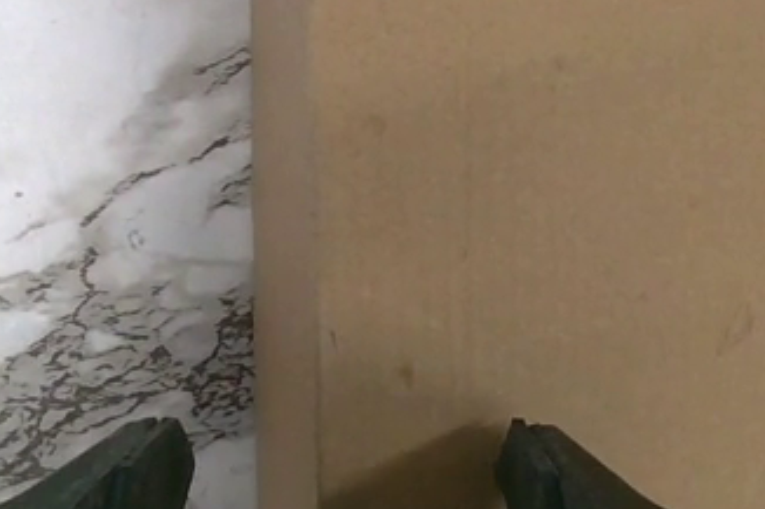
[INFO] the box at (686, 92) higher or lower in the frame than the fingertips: higher
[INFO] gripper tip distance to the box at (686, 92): 8.5 cm
